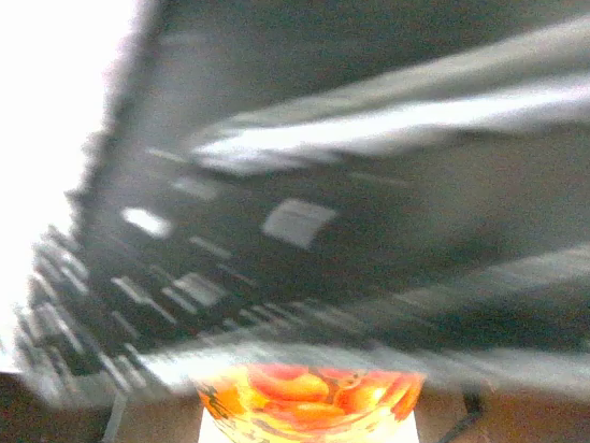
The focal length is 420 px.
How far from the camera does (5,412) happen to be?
0.161 ft

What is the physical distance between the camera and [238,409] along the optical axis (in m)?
0.088

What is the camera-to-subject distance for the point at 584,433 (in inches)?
2.06

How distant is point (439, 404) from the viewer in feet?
0.306

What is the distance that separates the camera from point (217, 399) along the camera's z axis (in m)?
0.090

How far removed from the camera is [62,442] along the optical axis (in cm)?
5.7

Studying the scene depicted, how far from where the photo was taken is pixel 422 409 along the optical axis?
104 millimetres
